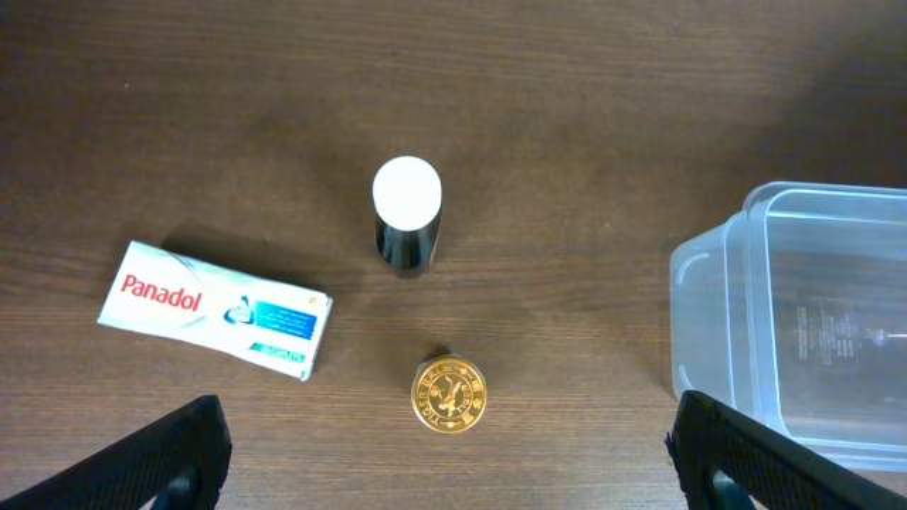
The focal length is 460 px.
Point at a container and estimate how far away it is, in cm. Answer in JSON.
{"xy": [788, 278], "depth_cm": 32.3}
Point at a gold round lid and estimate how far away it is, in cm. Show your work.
Pixel: (448, 384)
Endpoints: (449, 356), (449, 432)
Span in pixels = 432 - 356 = 76 px
Real span: about 3.9 cm
Distance from the camera = focal length * real span / span in pixels = 460 * 3.9 / 76 = 23.6 cm
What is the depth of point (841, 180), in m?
0.34
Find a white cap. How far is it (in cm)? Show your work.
Pixel: (407, 182)
Endpoints: (407, 156), (407, 230)
Span in pixels = 230 - 156 = 74 px
Real span: about 3.2 cm
Distance from the camera = focal length * real span / span in pixels = 460 * 3.2 / 74 = 19.9 cm
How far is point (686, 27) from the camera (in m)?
0.36
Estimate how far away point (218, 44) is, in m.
0.33
